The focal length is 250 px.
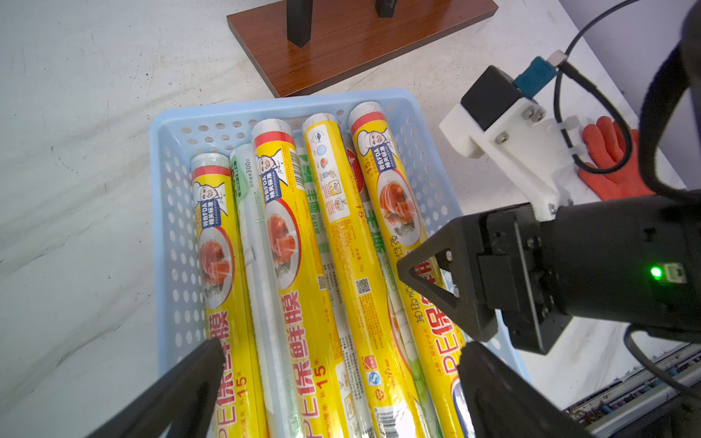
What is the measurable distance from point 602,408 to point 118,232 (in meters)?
0.564

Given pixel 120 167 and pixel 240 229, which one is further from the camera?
pixel 120 167

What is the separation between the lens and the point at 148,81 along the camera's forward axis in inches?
12.34

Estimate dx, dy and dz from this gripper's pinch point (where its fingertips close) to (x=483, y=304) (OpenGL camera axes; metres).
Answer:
(0.081, 0.001, -0.050)

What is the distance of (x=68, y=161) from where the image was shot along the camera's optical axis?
0.266 metres

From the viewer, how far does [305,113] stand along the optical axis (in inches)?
9.74

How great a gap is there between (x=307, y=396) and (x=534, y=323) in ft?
0.484

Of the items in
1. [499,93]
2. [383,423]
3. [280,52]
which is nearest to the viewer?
[499,93]

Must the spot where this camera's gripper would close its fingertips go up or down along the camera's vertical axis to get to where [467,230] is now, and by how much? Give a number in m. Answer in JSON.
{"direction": "up", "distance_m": 0.042}

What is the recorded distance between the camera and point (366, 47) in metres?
0.380

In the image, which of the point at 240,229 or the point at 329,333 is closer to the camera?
the point at 329,333

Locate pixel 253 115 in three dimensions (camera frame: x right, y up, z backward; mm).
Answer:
(-88, 89, -233)

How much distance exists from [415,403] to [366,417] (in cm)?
3.9

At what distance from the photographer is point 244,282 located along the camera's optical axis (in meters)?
0.227

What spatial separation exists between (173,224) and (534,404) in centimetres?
23.7

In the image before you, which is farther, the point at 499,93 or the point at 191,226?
the point at 191,226

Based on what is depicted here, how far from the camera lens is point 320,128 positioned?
0.780 ft

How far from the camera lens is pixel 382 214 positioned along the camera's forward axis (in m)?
0.227

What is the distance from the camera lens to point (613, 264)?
0.372 feet

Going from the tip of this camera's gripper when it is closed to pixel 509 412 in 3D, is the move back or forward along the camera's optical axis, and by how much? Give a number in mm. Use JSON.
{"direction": "back", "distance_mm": 26}

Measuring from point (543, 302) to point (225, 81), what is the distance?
15.64 inches

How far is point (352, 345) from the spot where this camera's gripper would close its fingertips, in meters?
0.118

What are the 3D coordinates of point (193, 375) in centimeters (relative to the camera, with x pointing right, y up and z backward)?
(-4.7, -4.6, -7.6)

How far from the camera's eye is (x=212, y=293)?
21.6 cm

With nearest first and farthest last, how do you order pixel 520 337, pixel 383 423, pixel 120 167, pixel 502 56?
pixel 520 337 < pixel 383 423 < pixel 120 167 < pixel 502 56

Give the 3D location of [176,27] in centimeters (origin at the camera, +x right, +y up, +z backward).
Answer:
(-24.0, 25.0, -34.8)

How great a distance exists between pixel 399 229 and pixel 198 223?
189 millimetres
